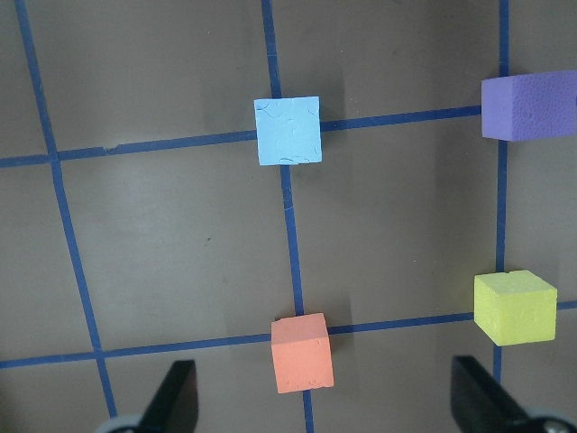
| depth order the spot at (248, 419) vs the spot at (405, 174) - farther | spot at (248, 419) |
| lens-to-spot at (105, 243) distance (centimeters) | 46.8 |
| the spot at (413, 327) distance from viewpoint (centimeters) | 49.8 |
